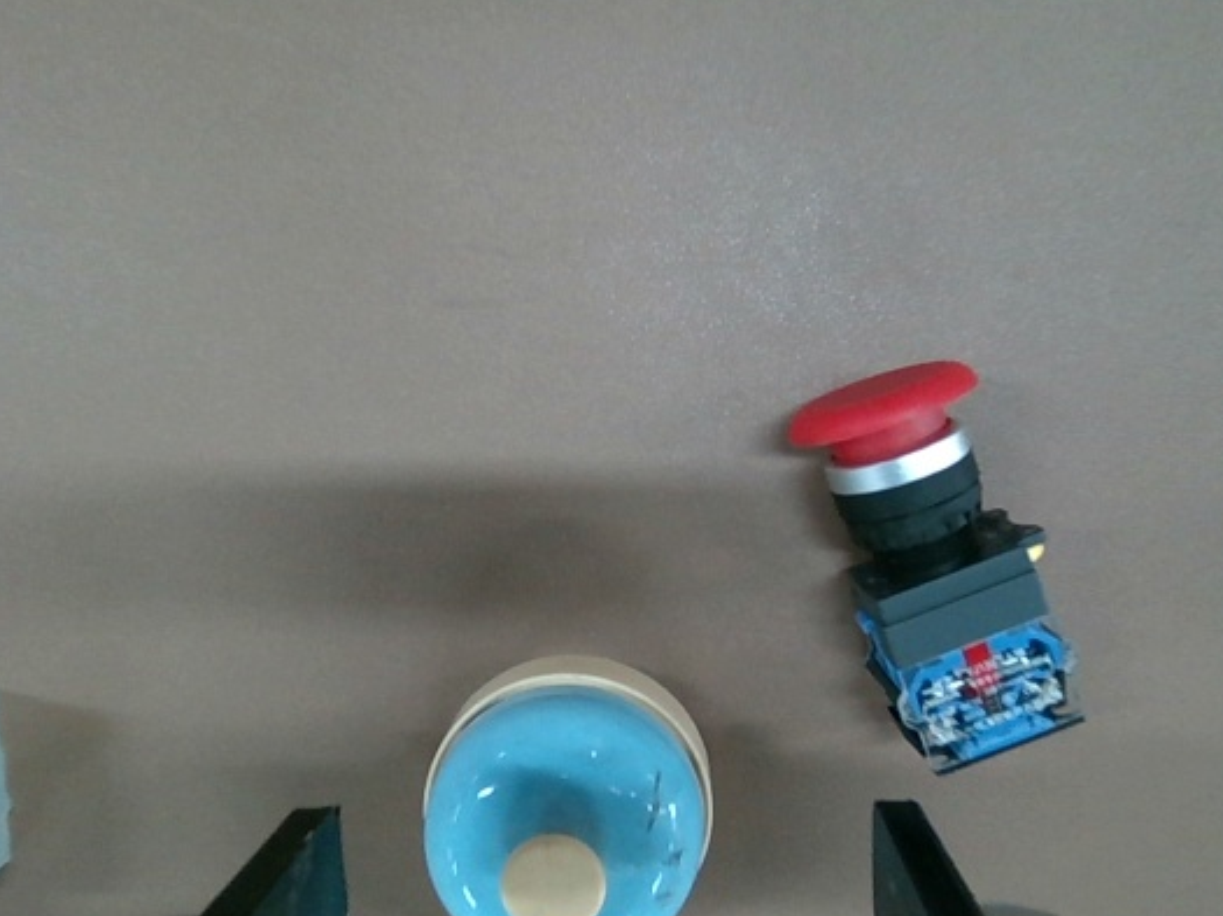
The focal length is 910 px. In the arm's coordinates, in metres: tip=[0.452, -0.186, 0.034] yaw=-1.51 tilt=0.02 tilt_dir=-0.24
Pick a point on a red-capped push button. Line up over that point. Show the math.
Red-capped push button: pixel (881, 418)
Going straight down, the gripper lands at: (609, 801)
Gap right in the image: about 0.051 m
Gap up in the image: about 0.072 m
Image right, in the arm's axes = (cos(yaw), sin(yaw)) = (cos(-1.51), sin(-1.51)) = (0.061, -0.998)
Image up, in the arm's axes = (-sin(yaw), cos(yaw)) = (0.998, 0.061)
Move = gap right * image right + gap up * image up = 0.051 * (0.061, -0.998) + 0.072 * (0.998, 0.061) = (0.075, -0.047) m
Target = tip + move = (0.452, -0.186) + (0.075, -0.047) = (0.527, -0.233) m
Length of the move = sqrt(0.075^2 + (-0.047)^2) = 0.089 m
Lined up already (within 0.02 m)? 0.089 >= 0.02, so no
